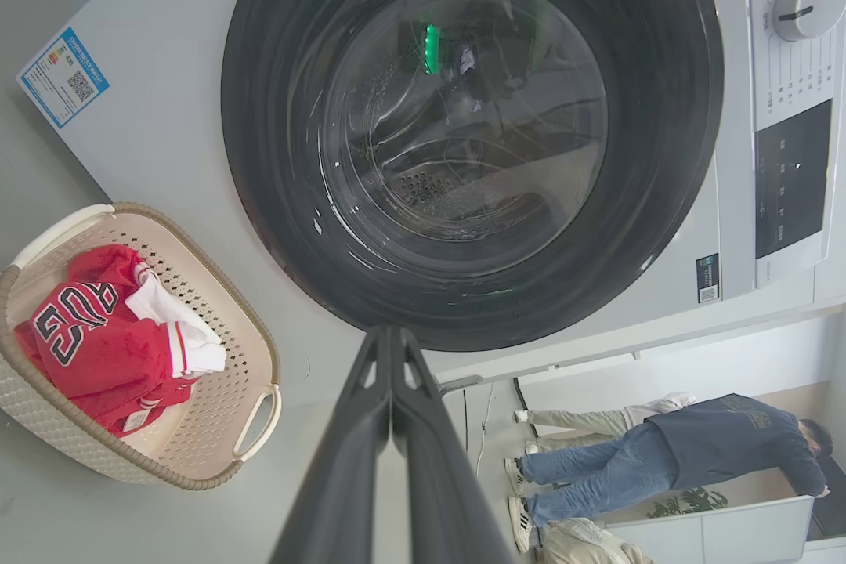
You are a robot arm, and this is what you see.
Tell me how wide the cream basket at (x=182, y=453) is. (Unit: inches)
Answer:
11in
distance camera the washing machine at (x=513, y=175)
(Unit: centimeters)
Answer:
43cm
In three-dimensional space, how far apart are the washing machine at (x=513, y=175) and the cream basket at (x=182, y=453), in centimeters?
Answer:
49cm
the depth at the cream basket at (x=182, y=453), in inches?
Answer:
17in
